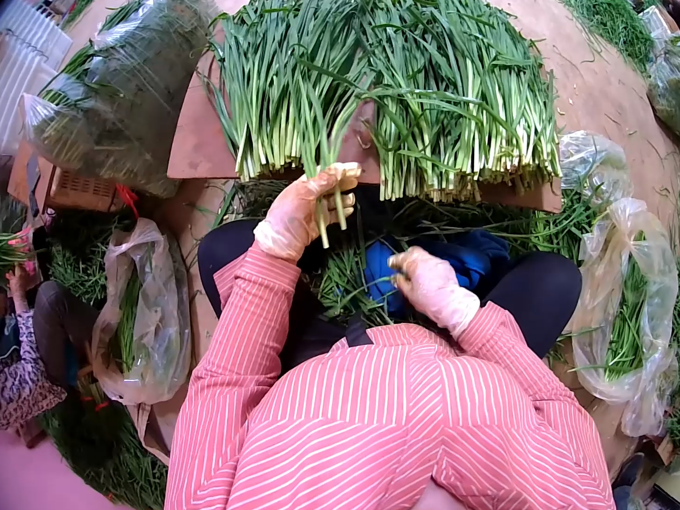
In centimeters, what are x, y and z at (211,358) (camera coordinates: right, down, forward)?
(-15.0, 11.7, 29.4)

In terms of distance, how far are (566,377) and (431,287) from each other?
90.3 cm

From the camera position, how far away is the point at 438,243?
1.814 feet

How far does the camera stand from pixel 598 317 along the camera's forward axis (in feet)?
1.88

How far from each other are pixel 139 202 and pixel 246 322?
91.0 centimetres

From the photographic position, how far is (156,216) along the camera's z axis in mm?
866

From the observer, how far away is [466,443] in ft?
0.52

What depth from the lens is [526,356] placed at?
0.954 ft

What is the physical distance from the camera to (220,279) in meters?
0.34

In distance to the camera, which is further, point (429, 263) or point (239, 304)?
point (429, 263)

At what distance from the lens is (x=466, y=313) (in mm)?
324

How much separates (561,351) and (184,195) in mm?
1390

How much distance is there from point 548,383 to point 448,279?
19.8cm

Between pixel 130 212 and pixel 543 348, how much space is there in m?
1.28

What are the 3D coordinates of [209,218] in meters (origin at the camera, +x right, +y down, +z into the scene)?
(-0.417, -0.119, 0.846)

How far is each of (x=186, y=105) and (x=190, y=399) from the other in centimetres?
53.7

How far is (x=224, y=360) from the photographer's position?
0.952ft

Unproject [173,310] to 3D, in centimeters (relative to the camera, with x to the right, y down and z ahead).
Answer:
(-51.0, 16.1, 76.3)

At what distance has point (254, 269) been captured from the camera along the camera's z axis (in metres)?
0.30
